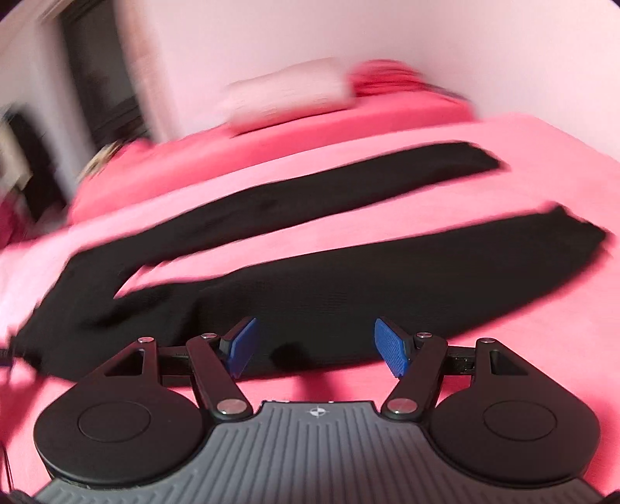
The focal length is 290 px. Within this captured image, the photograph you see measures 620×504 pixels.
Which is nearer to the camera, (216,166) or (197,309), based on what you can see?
(197,309)

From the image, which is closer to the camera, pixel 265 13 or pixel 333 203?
pixel 333 203

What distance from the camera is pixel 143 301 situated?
0.247m

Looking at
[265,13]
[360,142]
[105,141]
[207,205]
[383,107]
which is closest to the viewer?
[207,205]

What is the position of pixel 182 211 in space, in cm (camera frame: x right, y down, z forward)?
(-23.0, -7.3, 45.8)

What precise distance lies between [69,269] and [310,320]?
508 mm

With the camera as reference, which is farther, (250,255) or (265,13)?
(265,13)

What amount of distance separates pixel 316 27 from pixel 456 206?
1394 millimetres

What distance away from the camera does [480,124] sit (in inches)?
18.12

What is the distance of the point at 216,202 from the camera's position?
406mm

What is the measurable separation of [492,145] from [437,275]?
0.317m

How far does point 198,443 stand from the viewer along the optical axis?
0.043 metres

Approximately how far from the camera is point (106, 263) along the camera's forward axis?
1.217 ft

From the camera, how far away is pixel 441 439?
0.044 meters

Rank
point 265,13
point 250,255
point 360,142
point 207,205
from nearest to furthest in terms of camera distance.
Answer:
point 250,255
point 207,205
point 360,142
point 265,13

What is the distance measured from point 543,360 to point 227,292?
0.751 ft

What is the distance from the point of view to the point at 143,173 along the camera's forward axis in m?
0.984

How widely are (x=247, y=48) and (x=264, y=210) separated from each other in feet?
4.446

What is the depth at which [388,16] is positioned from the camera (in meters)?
1.067

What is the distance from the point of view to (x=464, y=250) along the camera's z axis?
211 mm

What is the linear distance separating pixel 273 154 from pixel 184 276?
0.704 meters

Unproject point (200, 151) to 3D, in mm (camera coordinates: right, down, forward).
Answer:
(-426, -377, 964)

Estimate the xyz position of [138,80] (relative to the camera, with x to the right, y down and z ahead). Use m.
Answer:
(-1.046, -1.019, 1.239)
